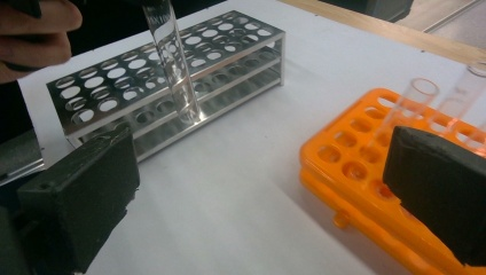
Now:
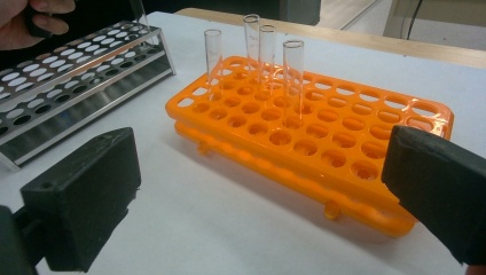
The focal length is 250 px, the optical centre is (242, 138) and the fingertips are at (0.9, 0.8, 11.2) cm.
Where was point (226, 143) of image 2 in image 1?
[381, 228]
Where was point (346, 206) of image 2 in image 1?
out of view
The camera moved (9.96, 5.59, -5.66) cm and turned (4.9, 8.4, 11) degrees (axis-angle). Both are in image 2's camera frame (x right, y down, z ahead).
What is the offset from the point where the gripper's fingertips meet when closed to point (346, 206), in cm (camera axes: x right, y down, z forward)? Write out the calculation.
Same point in image 1: out of view, so can't triangulate
Depth ≈ 18.2 cm
Right of the camera = (x - centre x) * depth / focal length = (346 - 242) * 18.2 / 250 = 7.6 cm
Down from the camera = (y - centre y) * depth / focal length = (206 - 138) * 18.2 / 250 = 5.0 cm
From the fingertips = (right, down, depth) - fingertips = (7.6, 5.0, 18.2) - (0.9, 0.8, 11.2) = (6.7, 4.2, 7.0) cm
Between the fingers? no
